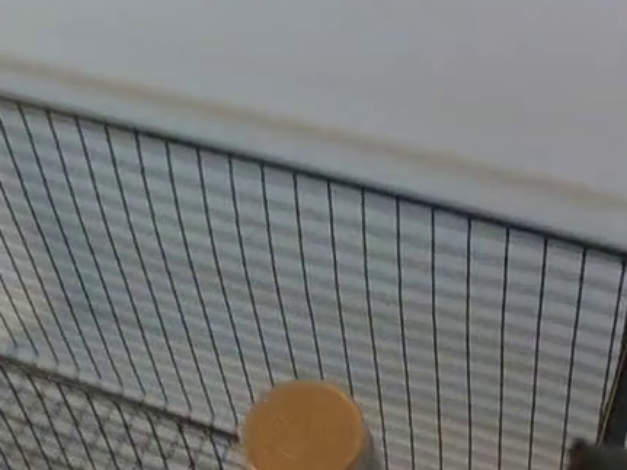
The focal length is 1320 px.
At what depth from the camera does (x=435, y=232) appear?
55.4cm

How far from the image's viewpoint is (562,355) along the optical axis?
59.2 cm

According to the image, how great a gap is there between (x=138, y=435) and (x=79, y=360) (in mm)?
85

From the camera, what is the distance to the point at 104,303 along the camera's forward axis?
721mm

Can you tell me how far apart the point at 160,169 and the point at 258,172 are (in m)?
0.051

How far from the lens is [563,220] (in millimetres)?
538

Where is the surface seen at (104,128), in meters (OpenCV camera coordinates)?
(-0.094, -0.048, 0.587)

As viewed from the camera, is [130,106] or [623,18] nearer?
[623,18]

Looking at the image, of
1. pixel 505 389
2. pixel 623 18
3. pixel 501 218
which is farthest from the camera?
pixel 505 389

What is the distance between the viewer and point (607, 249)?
1.639 ft

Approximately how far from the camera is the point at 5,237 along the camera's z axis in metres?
0.702

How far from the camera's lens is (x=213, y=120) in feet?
1.858

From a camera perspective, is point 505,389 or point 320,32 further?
point 505,389

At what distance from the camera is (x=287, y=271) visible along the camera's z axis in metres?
0.622

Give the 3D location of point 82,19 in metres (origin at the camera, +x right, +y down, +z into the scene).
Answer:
(-0.096, -0.090, 0.542)

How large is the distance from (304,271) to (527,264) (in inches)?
4.25

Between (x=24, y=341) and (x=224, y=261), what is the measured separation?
19.6cm

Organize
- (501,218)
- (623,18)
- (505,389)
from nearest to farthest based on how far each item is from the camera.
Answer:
(623,18)
(501,218)
(505,389)

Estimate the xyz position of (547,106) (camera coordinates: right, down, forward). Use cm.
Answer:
(8.5, -4.7, 49.1)

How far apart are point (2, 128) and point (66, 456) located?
0.629ft

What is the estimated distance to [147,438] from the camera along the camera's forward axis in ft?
2.315

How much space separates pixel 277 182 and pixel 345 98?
6.4 centimetres

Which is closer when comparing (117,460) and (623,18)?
(623,18)
